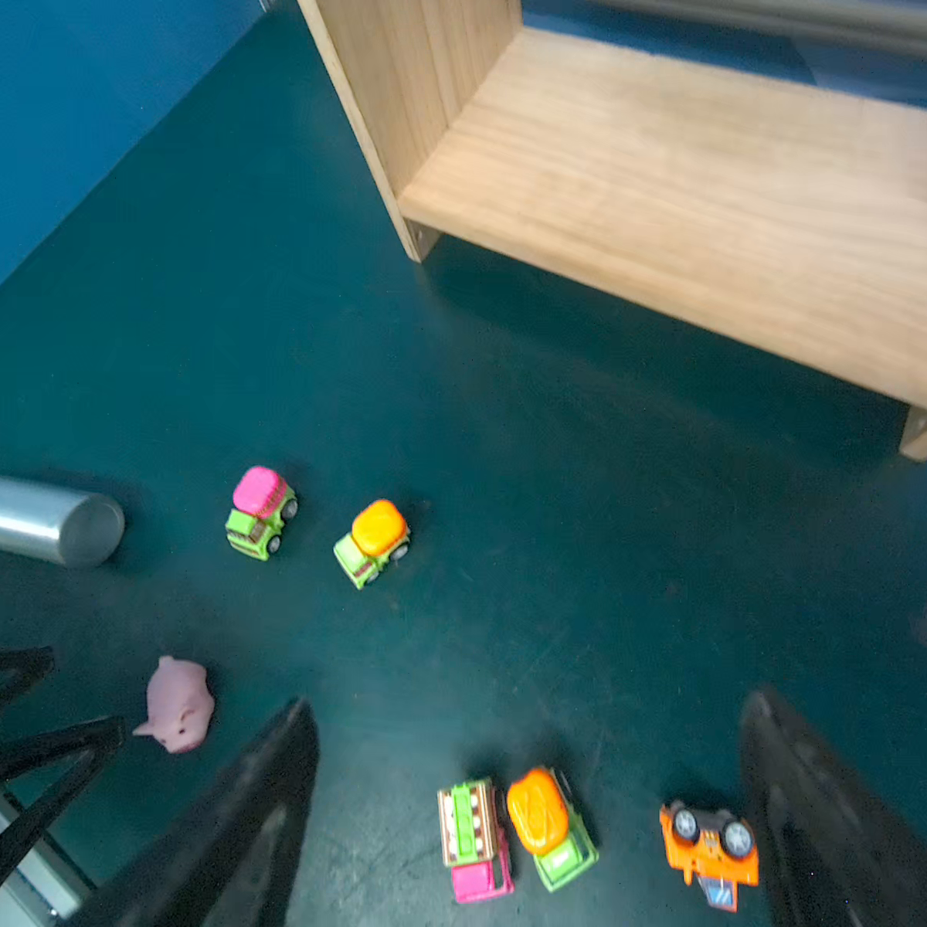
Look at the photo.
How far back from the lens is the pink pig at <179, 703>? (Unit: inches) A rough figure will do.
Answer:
12 in
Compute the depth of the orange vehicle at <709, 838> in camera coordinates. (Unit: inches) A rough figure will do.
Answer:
10 in
